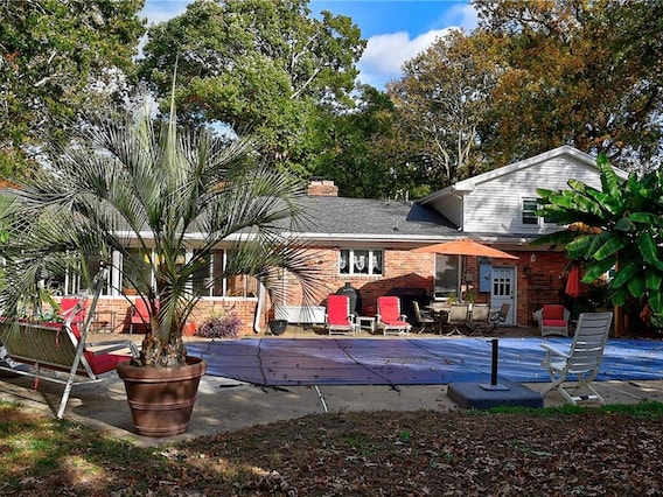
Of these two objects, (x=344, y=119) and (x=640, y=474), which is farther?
(x=344, y=119)

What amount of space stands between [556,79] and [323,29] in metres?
14.7

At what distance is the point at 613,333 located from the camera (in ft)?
53.2

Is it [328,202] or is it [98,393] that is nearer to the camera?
[98,393]

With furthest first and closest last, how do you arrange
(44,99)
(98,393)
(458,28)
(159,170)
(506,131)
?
(458,28), (506,131), (44,99), (98,393), (159,170)

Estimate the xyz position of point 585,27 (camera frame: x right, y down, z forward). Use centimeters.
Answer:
(1166, -1016, 2536)

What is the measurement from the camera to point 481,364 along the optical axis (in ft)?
35.0

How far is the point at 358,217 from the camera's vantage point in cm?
1848

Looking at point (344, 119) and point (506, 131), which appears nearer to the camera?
point (506, 131)

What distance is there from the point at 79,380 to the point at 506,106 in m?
23.2

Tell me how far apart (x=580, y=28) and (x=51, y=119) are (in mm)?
23453

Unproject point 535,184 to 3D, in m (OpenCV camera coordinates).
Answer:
(6.86, -2.14, 18.61)

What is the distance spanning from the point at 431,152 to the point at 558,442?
26913 mm

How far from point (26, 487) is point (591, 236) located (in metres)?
5.18

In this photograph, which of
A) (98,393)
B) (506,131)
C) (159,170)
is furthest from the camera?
(506,131)

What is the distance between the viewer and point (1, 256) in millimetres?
6129

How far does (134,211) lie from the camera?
5.95 meters

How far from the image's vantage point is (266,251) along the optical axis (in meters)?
6.26

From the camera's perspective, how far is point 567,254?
208 inches

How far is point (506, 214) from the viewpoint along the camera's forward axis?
720 inches

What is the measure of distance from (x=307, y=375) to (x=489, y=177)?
11504 millimetres

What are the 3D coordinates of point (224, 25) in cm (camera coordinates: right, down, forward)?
(-530, -1110, 2752)

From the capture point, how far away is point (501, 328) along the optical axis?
1733 centimetres
